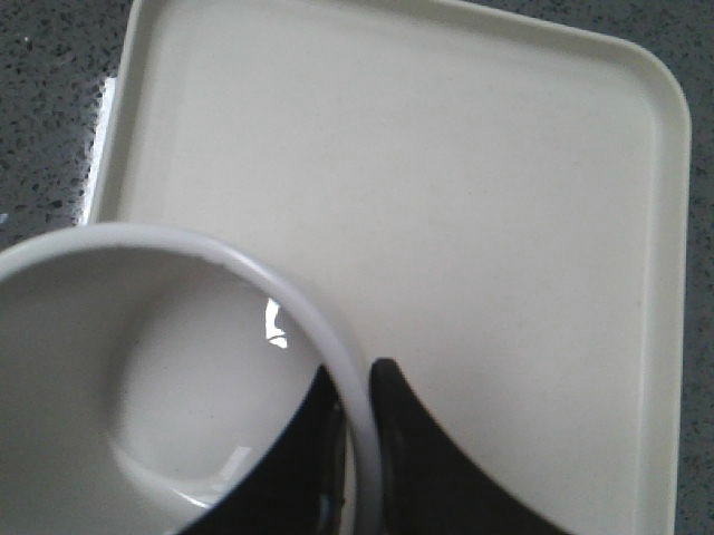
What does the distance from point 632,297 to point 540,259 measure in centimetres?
4.2

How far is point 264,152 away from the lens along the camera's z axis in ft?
0.671

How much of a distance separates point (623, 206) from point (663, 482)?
0.108 meters

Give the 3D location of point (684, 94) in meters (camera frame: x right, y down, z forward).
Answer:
(0.147, -0.072, 0.247)

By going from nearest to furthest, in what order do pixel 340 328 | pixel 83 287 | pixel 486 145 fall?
pixel 83 287 → pixel 340 328 → pixel 486 145

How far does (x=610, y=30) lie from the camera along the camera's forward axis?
24.3 cm

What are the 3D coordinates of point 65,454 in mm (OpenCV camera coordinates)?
(-72, 50, 139)

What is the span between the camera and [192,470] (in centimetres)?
16.2

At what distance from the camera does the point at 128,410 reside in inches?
6.28

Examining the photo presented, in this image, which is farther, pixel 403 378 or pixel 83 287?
pixel 83 287

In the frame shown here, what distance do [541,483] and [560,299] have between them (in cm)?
7.1

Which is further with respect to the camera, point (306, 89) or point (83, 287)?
point (306, 89)

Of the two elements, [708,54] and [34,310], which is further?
[708,54]

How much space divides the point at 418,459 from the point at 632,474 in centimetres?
18.1

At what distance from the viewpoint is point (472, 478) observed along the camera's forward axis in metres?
0.073

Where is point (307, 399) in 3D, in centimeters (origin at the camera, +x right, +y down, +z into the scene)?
(-0.8, 2.6, 9.8)

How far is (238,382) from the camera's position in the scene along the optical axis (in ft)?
0.537

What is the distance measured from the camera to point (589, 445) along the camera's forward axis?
0.216 meters

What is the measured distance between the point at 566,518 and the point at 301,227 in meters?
0.149

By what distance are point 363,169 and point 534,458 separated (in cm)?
12.9

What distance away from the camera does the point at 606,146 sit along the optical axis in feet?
0.761

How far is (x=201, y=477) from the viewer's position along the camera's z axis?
0.531 ft

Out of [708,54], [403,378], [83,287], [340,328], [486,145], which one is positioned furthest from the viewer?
[708,54]
